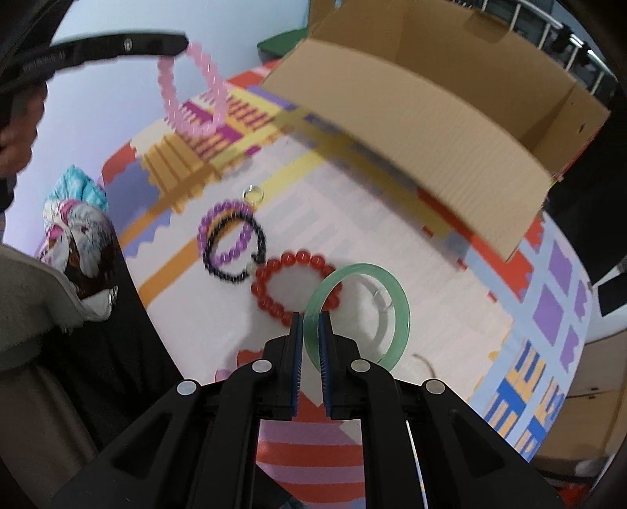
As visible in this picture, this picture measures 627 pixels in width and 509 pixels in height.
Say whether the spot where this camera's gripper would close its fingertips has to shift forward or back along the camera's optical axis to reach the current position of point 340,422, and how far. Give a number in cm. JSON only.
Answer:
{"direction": "forward", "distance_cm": 3.8}

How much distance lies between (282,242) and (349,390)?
172mm

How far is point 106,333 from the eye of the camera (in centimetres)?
24.9

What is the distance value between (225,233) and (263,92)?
11.14 inches

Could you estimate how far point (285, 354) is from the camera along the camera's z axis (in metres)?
0.089

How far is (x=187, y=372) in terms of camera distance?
0.184 metres

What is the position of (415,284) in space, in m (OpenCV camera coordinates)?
(0.099, 0.021, 0.208)

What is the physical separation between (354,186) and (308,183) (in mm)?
50

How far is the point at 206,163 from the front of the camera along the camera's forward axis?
0.900ft

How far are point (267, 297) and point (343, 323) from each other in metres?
0.068

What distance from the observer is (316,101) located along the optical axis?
19.1 centimetres

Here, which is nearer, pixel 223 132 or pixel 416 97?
pixel 416 97

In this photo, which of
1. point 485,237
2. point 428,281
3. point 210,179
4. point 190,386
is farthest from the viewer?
point 210,179

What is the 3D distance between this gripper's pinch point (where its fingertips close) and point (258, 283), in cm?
9.2

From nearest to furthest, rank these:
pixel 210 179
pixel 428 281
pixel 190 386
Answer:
pixel 190 386, pixel 428 281, pixel 210 179

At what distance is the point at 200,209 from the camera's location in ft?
0.811

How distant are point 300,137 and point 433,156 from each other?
18.7cm

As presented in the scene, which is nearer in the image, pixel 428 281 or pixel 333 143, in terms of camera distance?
pixel 428 281

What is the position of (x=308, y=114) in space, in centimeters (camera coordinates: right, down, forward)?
(0.0, -21.7, 30.5)

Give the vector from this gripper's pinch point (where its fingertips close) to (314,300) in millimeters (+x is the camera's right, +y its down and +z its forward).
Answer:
(2, -16, 3)

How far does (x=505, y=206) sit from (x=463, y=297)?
0.103 m

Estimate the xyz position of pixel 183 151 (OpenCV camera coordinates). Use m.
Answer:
(-0.182, -0.161, 0.288)

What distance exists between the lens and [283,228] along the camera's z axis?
0.234 metres

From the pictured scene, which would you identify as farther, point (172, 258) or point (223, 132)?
point (223, 132)

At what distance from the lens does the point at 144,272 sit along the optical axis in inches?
8.71

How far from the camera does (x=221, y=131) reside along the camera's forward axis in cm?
29.9

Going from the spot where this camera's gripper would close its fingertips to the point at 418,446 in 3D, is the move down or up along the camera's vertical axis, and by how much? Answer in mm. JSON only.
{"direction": "down", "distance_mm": 23}
